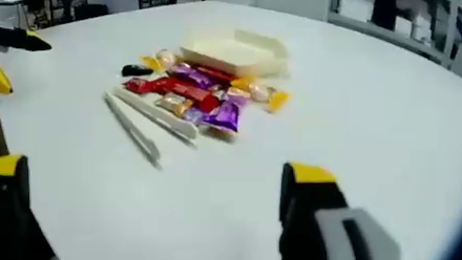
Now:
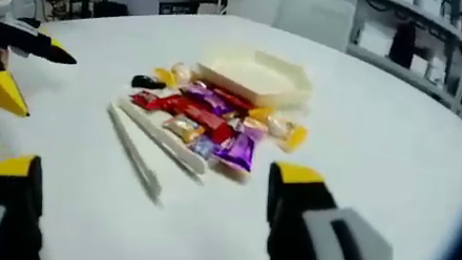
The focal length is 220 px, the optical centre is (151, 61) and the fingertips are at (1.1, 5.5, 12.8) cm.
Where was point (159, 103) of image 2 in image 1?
[148, 86]
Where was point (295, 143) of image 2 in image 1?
[277, 104]
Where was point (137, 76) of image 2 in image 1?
[125, 66]
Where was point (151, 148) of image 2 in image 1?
[147, 124]
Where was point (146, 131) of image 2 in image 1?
[141, 111]
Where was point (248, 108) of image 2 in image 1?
[230, 79]
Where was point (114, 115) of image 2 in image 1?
[111, 102]
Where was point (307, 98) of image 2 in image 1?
[285, 64]
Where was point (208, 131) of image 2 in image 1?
[195, 103]
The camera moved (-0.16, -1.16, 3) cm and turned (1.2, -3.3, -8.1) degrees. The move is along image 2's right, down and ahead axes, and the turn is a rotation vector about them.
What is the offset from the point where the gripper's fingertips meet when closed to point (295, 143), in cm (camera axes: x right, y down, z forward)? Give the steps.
Match in image 1: (277, 104)
Lens distortion: too large to triangulate
Estimated depth ≈ 19.6 cm
Right of the camera ≈ 16.1 cm
Down from the camera ≈ 9.2 cm
From the fingertips = (right, down, depth) - fingertips = (16.1, 9.2, 19.6) - (1.1, 5.5, 12.8) = (15.0, 3.7, 6.8) cm
Is that point where the fingertips would close? no
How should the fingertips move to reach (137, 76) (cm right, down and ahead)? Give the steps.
Match in image 1: (125, 66)
Lens distortion: small
Corrected for the turn = (125, 66) rotated by (-1.2, 3.3, 8.1) degrees = (137, 68)
Parallax in y = 68 - 76 = -8 px, too small to triangulate
Estimated depth ≈ 32.8 cm
Right of the camera = (x - centre x) * depth / focal length = (137 - 151) * 32.8 / 220 = -2.1 cm
Down from the camera = (y - centre y) * depth / focal length = (76 - 61) * 32.8 / 220 = 2.2 cm
From the fingertips = (right, down, depth) - fingertips = (-2.1, 2.2, 32.8) - (1.1, 5.5, 12.8) = (-3.2, -3.3, 20.0) cm
Is that point where the fingertips would close? no
